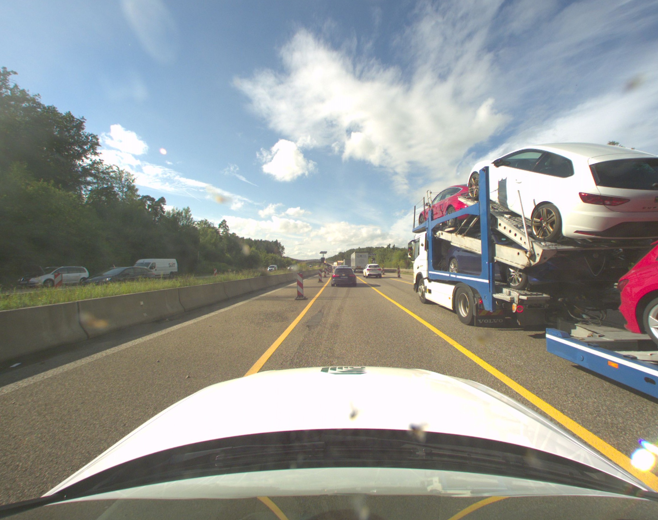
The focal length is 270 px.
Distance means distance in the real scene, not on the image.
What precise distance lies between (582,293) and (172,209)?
290 ft

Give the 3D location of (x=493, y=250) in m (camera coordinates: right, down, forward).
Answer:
(3.28, -0.19, 5.30)

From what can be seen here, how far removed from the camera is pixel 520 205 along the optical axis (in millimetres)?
5050

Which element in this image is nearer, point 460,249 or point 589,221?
point 589,221

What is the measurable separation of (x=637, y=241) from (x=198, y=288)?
12.1 m

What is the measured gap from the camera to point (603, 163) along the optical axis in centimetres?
374

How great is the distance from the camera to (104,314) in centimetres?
669

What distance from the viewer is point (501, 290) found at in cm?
556

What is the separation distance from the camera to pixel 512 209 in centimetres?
548

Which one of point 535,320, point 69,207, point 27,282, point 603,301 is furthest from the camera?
point 69,207

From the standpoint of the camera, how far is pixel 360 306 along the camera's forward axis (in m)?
9.96

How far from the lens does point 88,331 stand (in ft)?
20.0

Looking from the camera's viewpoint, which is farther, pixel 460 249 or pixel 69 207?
pixel 69 207

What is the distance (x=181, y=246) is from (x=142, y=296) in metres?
46.4

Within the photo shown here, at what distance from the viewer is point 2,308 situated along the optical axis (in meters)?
5.00

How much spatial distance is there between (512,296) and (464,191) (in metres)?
3.67

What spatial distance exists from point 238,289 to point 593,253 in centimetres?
1394

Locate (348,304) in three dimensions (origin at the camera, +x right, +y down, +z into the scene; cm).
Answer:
(79, 173, 1074)

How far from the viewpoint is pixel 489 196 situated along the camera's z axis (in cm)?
646

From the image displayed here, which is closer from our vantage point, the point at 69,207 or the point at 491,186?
the point at 491,186

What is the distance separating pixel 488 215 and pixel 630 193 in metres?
2.14

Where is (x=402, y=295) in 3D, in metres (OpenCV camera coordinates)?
(3.68, 1.75, 13.36)

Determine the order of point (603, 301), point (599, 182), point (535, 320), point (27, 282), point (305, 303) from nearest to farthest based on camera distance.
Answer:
1. point (599, 182)
2. point (603, 301)
3. point (535, 320)
4. point (305, 303)
5. point (27, 282)
